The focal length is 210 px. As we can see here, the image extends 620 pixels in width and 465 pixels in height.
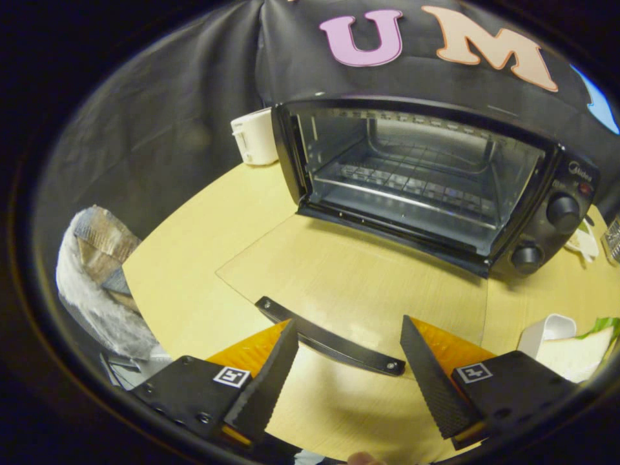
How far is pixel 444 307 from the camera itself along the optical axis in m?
0.17

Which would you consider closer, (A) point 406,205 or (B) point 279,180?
(A) point 406,205

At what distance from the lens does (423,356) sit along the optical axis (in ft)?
0.27

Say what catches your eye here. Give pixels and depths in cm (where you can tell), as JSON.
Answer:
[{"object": "food", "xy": [580, 352]}, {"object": "table", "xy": [192, 271], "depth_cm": 29.9}, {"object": "white appliance", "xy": [254, 137], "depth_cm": 46.0}, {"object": "handle", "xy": [328, 337], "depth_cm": 17.3}, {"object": "white cup", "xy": [544, 330]}, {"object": "oven", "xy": [425, 174]}]

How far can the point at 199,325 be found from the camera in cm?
22.4

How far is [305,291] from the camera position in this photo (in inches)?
9.12

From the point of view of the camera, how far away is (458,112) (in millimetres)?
103

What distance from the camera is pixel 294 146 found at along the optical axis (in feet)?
0.75

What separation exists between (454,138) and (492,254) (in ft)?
0.87

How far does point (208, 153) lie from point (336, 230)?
641 millimetres

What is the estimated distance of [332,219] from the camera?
0.877 ft

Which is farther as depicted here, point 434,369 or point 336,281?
point 336,281

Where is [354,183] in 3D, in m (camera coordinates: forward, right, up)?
(0.290, 0.061, 0.080)

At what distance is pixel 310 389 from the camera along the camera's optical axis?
0.480ft

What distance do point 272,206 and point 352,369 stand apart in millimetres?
313

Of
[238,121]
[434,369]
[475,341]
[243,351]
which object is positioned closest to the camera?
[434,369]

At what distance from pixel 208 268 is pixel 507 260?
1.261ft

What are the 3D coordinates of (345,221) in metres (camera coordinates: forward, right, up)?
(0.259, 0.043, 0.015)
